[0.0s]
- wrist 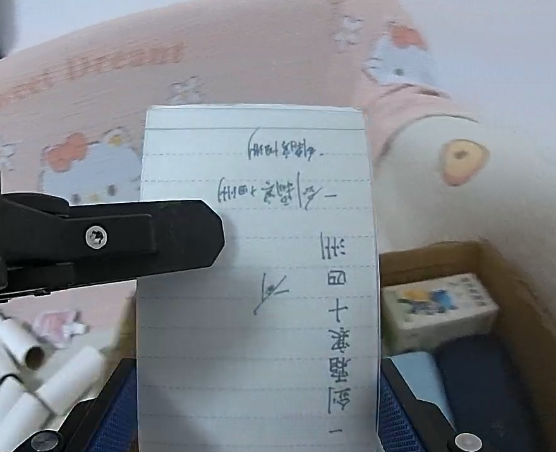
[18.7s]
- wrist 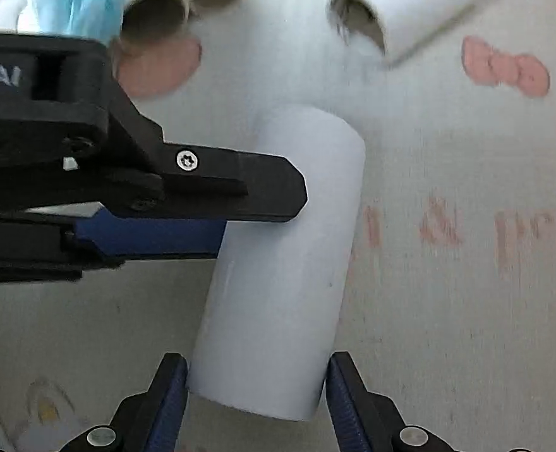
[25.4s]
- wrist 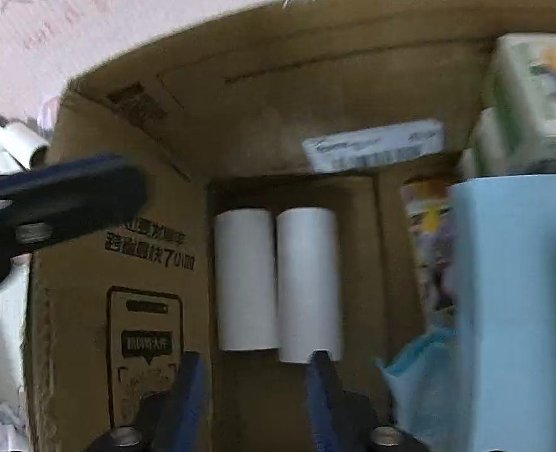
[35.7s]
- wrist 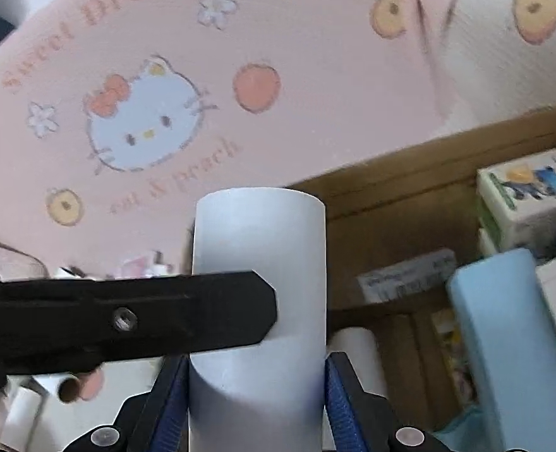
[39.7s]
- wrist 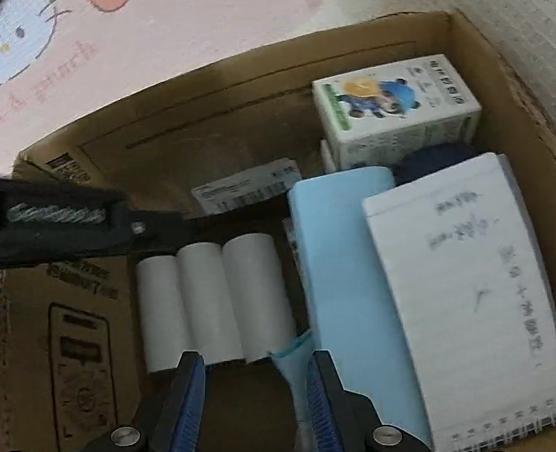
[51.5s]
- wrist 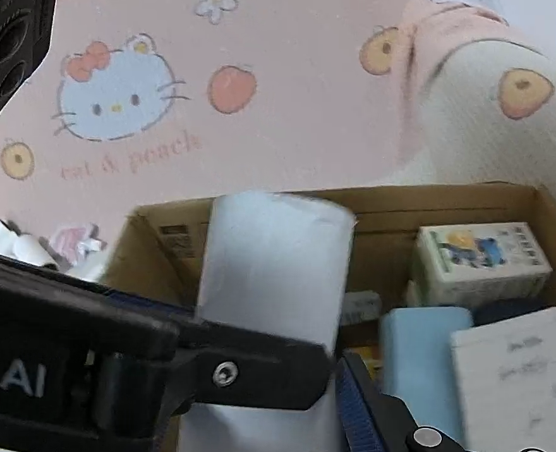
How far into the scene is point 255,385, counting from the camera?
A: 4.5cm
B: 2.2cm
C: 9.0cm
C
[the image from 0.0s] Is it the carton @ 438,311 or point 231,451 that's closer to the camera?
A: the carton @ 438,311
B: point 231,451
B
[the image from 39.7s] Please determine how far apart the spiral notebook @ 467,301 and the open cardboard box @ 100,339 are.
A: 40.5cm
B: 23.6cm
B
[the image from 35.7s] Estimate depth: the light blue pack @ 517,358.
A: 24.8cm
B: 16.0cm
B
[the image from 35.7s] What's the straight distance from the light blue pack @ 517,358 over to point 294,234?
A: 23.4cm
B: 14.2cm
B
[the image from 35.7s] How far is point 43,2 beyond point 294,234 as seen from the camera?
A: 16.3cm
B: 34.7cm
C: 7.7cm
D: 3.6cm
B
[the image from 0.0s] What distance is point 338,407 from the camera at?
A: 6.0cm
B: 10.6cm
B
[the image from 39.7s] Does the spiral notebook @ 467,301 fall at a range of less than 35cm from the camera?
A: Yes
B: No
A
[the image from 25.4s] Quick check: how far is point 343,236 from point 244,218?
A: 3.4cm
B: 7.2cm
B
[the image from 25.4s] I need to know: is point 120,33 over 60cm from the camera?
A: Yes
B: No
B
